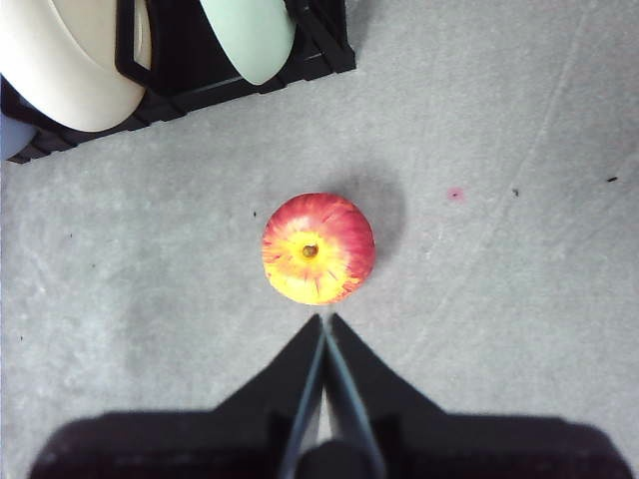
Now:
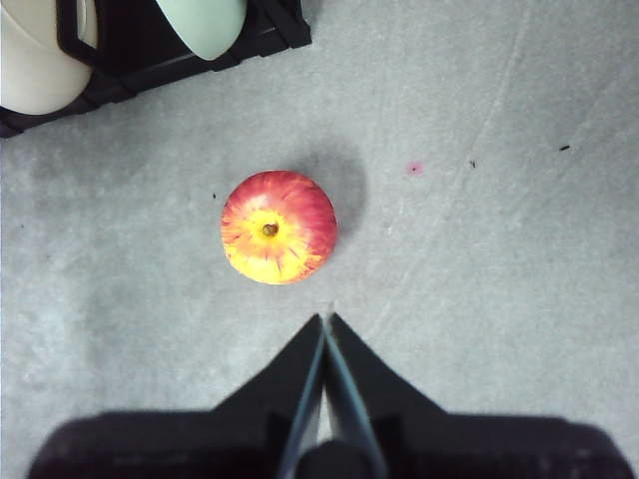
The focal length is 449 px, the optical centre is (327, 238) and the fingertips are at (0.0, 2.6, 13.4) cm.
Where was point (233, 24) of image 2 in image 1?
[281, 49]
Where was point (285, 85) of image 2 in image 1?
[328, 108]
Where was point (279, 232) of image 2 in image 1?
[319, 254]
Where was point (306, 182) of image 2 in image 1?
[346, 205]
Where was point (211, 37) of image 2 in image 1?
[259, 61]
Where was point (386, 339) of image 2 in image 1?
[421, 366]
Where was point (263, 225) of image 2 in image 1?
[303, 246]
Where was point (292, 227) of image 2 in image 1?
[331, 249]
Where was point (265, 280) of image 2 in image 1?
[302, 301]
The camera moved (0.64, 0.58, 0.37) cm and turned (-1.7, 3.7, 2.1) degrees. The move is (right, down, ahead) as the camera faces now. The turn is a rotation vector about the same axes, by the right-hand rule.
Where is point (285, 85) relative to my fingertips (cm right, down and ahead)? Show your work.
In image 1: (328, 108)
Lens distortion: small
Without the rotation = (328, 108) rotated by (1.7, -3.7, -2.1) degrees = (294, 94)
Disparity in x = 294 - 285 = 9 px, too small to triangulate
Estimated depth ~ 34.4 cm
Right of the camera = (x - centre x) * depth / focal length = (285 - 327) * 34.4 / 449 = -3.2 cm
Down from the camera = (y - centre y) * depth / focal length = (85 - 238) * 34.4 / 449 = -11.7 cm
From the fingertips = (right, down, depth) - fingertips = (-3.2, -11.7, 34.4) - (0.0, 2.6, 13.4) = (-3.2, -14.3, 21.0) cm
Between the fingers? no
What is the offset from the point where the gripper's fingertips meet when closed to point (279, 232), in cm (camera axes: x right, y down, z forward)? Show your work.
In image 1: (319, 254)
Lens distortion: small
Without the rotation = (319, 254) rotated by (1.7, -3.7, -2.1) degrees = (290, 242)
Disparity in x = 290 - 279 = 11 px
Pixels from centre = 290 - 327 = -37 px
Depth = (focal length * move right - pixels from centre * move ahead) / disparity = (449 * 0.64 - (-37) * 0.37) / 11 = (287.36 - (-13.69)) / 11 = 301.05 / 11 = 27.4 cm
Right of the camera = (x - centre x) * depth / focal length = (279 - 327) * 27.4 / 449 = -2.9 cm
Down from the camera = (y - centre y) * depth / focal length = (232 - 238) * 27.4 / 449 = -0.4 cm
From the fingertips = (right, down, depth) - fingertips = (-2.9, -0.4, 27.4) - (0.0, 2.6, 13.4) = (-2.9, -3.0, 14.0) cm
Between the fingers? no
